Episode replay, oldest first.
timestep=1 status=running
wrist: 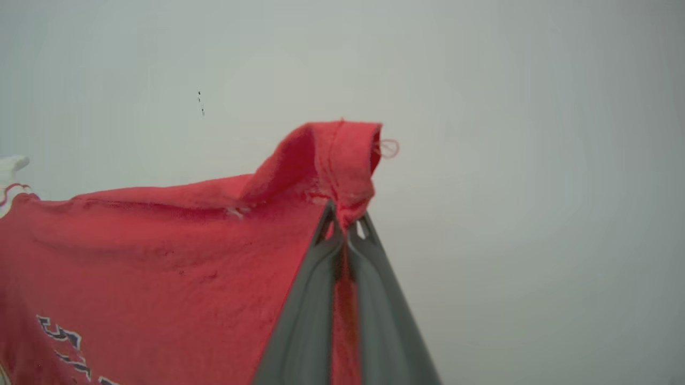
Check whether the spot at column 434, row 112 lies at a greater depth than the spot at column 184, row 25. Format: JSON {"value": false}
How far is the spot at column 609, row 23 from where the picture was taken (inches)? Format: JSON {"value_in": 10.2}
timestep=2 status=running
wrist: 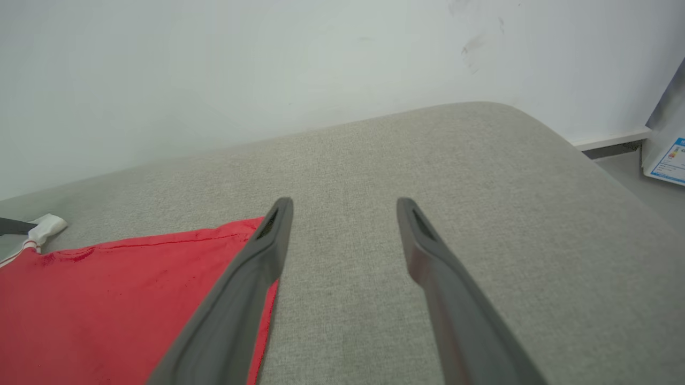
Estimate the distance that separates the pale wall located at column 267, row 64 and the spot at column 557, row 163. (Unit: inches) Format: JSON {"value_in": 18.3}
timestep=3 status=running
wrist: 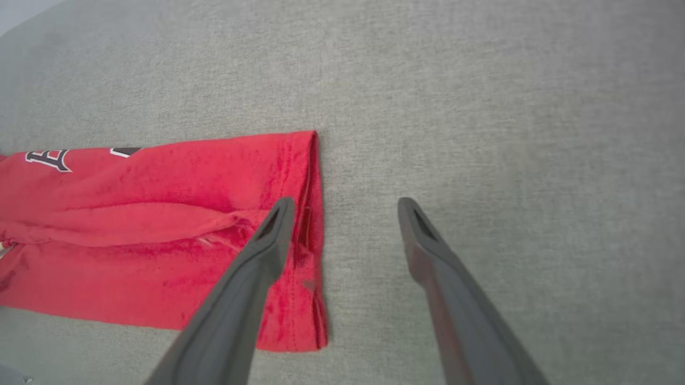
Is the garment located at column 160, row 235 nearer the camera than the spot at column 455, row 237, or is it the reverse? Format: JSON {"value": "spot at column 455, row 237"}
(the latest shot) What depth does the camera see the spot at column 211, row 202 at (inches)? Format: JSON {"value_in": 6.8}
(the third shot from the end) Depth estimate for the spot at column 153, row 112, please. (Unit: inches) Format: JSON {"value_in": 17.1}
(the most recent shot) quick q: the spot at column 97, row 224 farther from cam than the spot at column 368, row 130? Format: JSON {"value": true}
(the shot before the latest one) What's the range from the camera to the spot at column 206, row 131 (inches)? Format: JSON {"value_in": 21.7}
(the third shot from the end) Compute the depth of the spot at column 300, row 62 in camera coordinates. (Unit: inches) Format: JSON {"value_in": 14.0}
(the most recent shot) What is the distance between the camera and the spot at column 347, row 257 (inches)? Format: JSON {"value_in": 6.0}
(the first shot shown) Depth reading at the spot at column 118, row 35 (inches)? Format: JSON {"value_in": 17.1}
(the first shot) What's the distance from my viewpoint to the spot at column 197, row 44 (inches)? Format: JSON {"value_in": 15.4}
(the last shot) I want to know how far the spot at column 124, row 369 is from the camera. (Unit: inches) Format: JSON {"value_in": 7.4}
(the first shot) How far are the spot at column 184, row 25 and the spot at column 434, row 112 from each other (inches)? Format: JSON {"value_in": 15.6}
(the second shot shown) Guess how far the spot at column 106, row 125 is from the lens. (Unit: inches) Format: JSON {"value_in": 20.6}
